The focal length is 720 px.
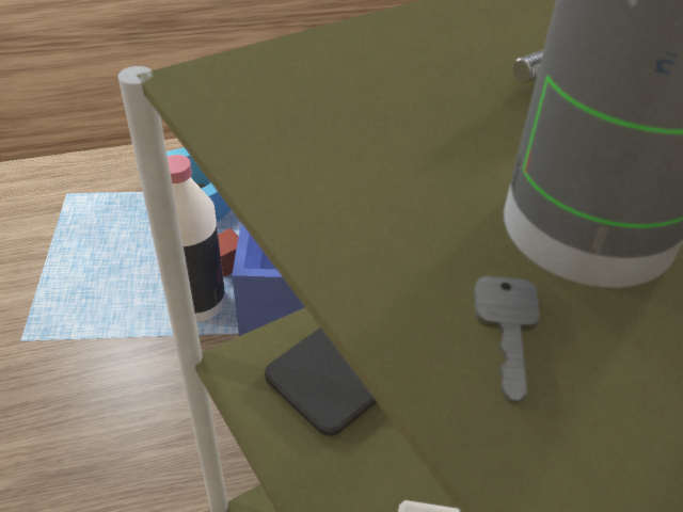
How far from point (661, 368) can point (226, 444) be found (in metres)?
0.558

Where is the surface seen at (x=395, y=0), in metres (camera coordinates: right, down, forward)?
(0.098, -0.467, 1.319)

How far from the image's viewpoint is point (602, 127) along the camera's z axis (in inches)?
8.63

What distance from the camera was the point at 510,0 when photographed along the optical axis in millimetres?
422

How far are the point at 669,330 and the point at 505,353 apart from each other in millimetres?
61

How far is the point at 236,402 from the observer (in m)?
0.486

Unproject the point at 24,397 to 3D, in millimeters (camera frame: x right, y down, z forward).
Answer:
(-333, 148, 757)

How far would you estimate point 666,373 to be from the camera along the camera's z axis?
234 mm

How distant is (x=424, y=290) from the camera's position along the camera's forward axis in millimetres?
256

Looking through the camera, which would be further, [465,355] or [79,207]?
[79,207]

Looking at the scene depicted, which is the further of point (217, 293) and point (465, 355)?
point (217, 293)

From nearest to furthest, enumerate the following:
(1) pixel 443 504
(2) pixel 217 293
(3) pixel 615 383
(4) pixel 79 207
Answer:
(3) pixel 615 383 < (1) pixel 443 504 < (2) pixel 217 293 < (4) pixel 79 207

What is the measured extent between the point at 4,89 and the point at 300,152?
110.2 centimetres

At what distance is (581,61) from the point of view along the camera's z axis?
0.214 m

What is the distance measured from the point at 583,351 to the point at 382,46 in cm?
20.8

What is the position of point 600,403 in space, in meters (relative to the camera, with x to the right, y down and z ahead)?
(0.080, 0.046, 0.225)

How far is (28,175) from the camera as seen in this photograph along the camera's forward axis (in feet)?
3.332

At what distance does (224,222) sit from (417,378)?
75.5 cm

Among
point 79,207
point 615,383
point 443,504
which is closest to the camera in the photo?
point 615,383

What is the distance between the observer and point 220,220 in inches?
37.82

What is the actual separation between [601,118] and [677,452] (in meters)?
0.102

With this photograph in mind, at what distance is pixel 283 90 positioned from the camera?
347 millimetres
